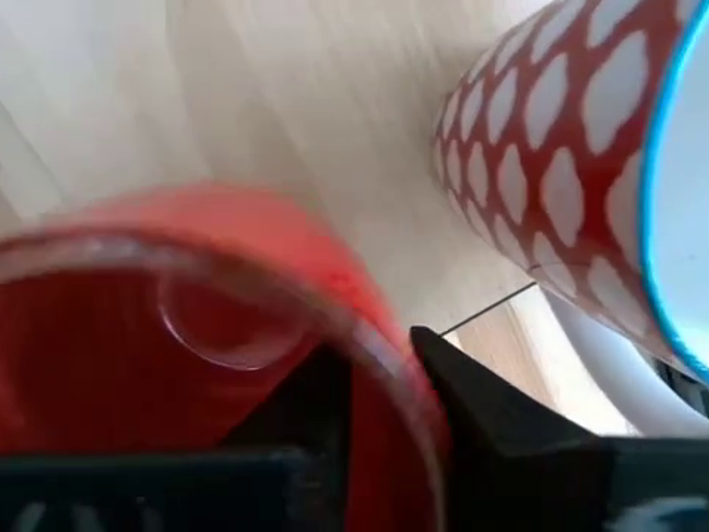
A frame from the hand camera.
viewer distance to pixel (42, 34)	134 millimeters
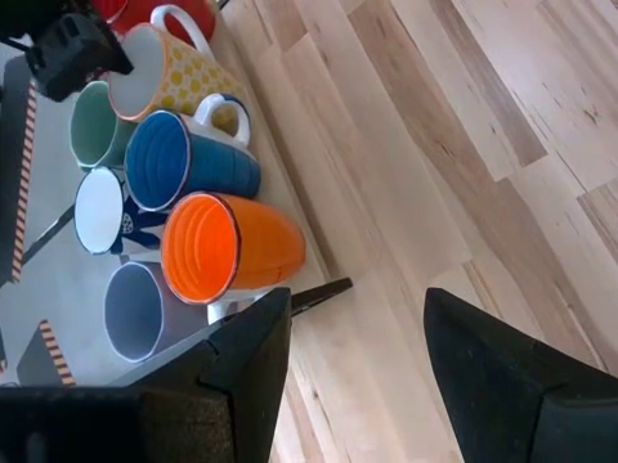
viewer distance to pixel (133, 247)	392 millimeters
